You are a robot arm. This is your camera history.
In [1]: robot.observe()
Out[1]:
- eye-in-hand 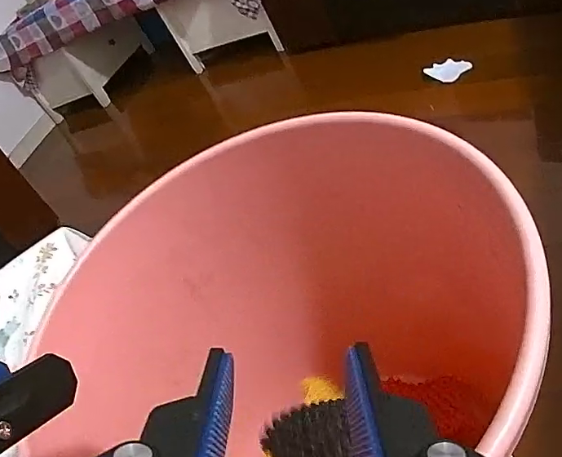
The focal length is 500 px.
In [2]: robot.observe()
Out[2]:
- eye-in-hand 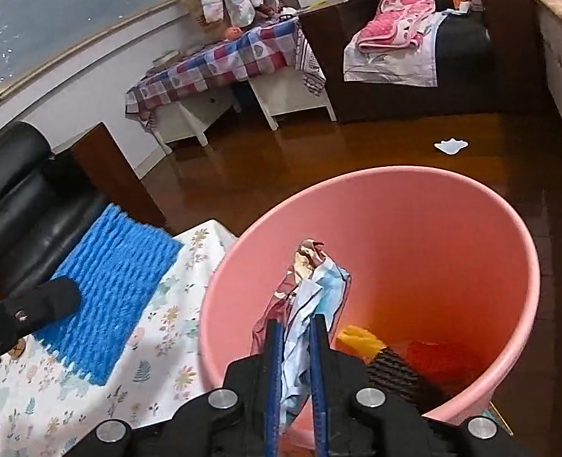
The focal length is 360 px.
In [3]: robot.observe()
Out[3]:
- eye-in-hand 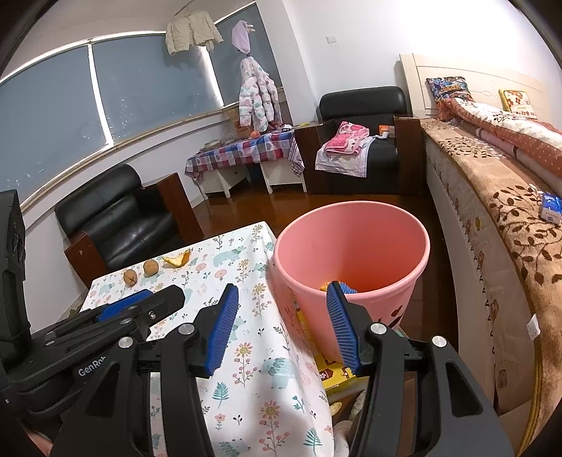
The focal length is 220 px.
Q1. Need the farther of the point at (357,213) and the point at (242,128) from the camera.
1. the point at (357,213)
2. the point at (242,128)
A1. 2. the point at (242,128)

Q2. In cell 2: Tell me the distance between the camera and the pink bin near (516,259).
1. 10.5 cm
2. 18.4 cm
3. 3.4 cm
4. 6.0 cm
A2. 2. 18.4 cm

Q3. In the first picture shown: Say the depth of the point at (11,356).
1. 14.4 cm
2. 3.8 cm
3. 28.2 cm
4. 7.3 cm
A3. 3. 28.2 cm

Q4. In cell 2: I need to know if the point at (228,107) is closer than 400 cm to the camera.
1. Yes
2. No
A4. 1. Yes

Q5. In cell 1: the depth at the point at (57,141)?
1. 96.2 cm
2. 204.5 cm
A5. 2. 204.5 cm

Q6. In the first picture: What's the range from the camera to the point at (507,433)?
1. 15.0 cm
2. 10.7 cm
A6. 2. 10.7 cm

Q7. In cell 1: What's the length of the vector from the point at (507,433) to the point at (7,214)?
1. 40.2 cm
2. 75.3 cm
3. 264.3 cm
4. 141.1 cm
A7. 4. 141.1 cm

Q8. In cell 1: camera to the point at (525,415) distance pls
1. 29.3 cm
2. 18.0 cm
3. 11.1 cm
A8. 3. 11.1 cm

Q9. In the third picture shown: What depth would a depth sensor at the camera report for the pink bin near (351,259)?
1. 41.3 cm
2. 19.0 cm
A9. 1. 41.3 cm

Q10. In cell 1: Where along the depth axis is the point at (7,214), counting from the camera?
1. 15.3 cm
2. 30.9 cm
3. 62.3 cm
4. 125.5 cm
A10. 4. 125.5 cm

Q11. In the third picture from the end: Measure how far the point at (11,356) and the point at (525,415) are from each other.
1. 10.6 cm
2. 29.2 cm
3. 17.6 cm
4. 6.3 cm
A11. 2. 29.2 cm

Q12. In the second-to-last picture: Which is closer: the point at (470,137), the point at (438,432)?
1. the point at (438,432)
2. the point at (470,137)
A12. 1. the point at (438,432)

